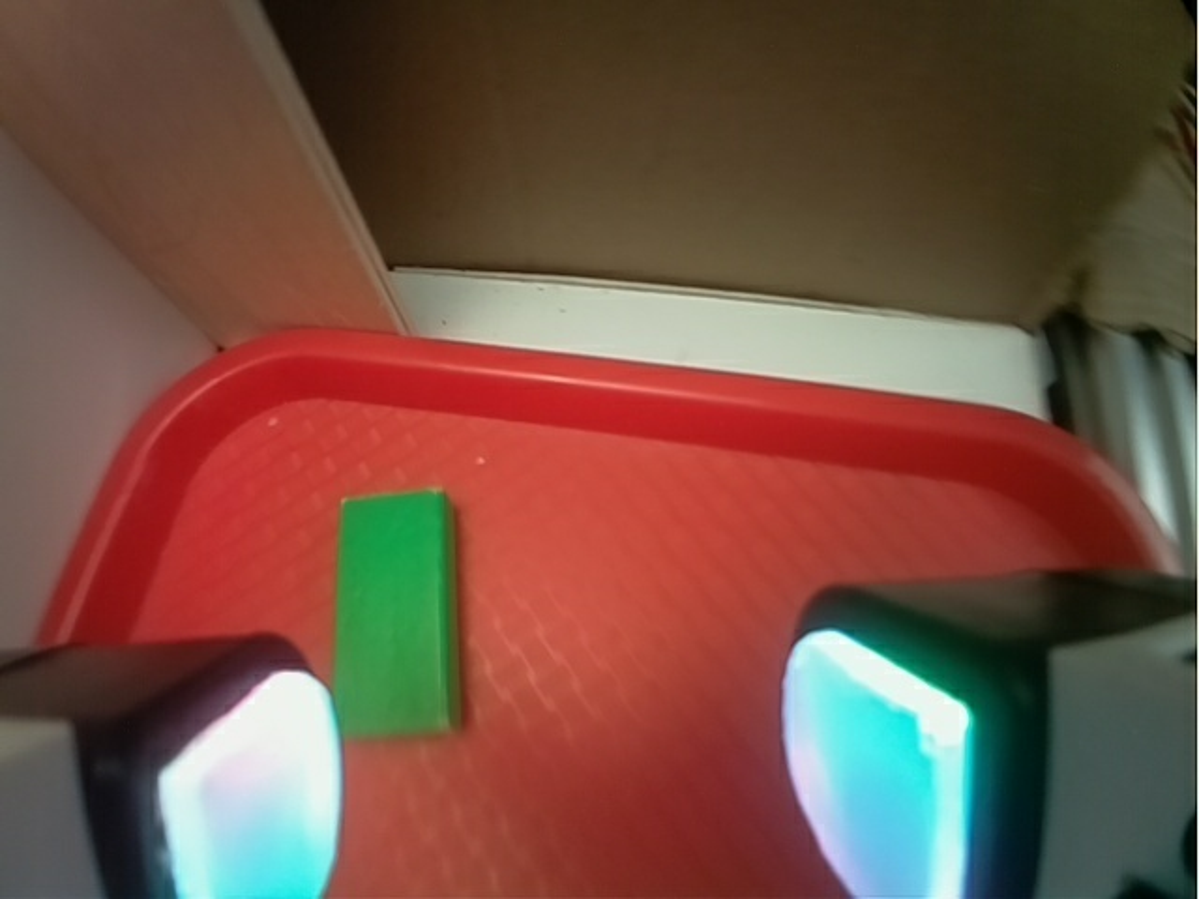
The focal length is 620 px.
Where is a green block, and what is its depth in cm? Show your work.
Position in the image: (396, 611)
Edges: (397, 493), (397, 736)
Apparent size = 736 − 493 = 243 px
Real size ≈ 6.3 cm
Depth = focal length × real size ÷ apparent size = 620 × 6.3 ÷ 243 = 16.1 cm
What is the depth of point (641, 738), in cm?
15.7
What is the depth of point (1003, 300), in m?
0.20
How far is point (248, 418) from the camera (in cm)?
19.3
